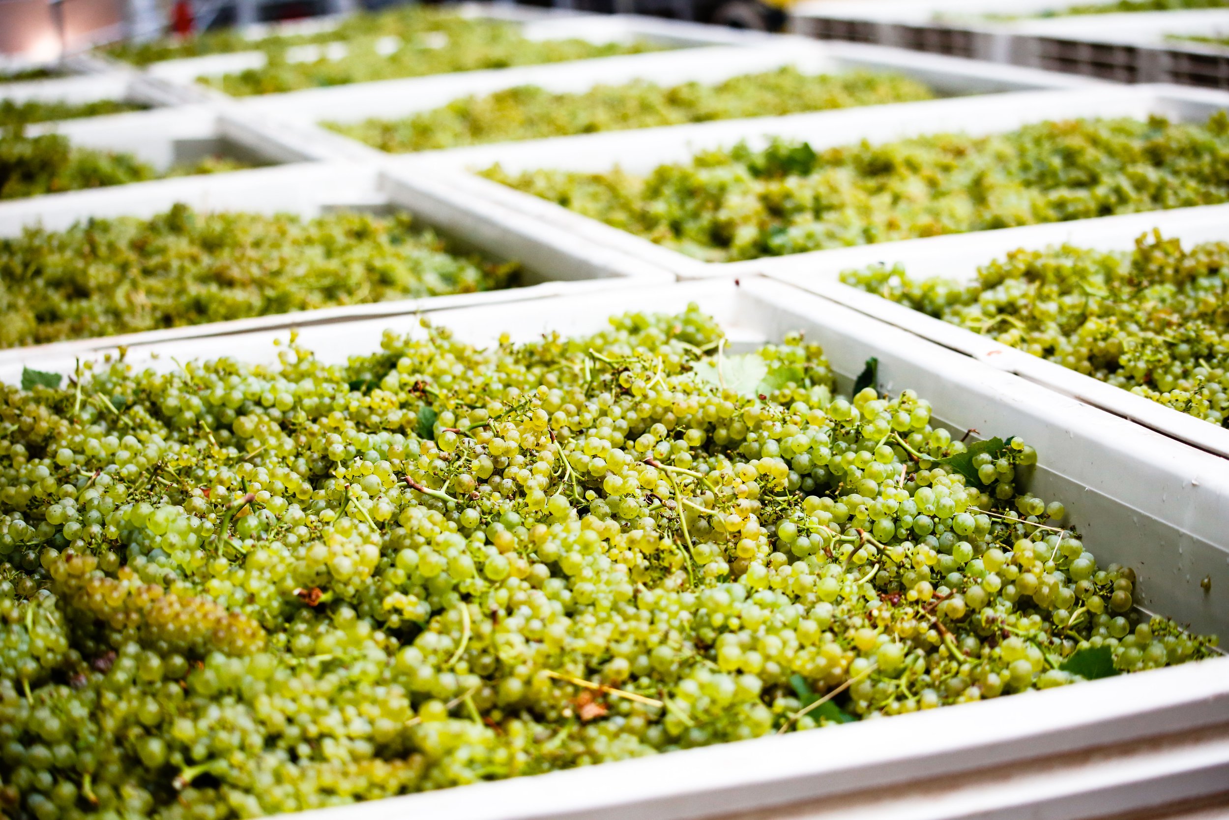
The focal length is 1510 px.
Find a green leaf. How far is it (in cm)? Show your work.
Pixel: (748, 374)
Endpoints: (696, 370), (805, 379)
Size in pixels = sqrt((805 - 696)^2 + (379 - 370)^2) = 109 px
Real size: about 8.0 cm
Distance from the camera = focal length * real size / size in pixels = 1510 * 8.0 / 109 = 110.8 cm
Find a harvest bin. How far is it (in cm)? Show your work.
Pixel: (629, 70)
Endpoints: (236, 101), (1090, 82)
Size in pixels = sqrt((1090 - 236)^2 + (101 - 82)^2) = 854 px
Real size: about 137.2 cm
Distance from the camera = focal length * real size / size in pixels = 1510 * 137.2 / 854 = 242.6 cm
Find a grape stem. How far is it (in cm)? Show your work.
Pixel: (603, 688)
Endpoints: (542, 671), (665, 705)
Size in pixels = sqrt((665 - 542)^2 + (705 - 671)^2) = 128 px
Real size: about 6.9 cm
Distance from the camera = focal length * real size / size in pixels = 1510 * 6.9 / 128 = 81.4 cm
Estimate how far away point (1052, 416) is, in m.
0.98
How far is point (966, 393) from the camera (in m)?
1.03
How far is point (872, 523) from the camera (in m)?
0.95
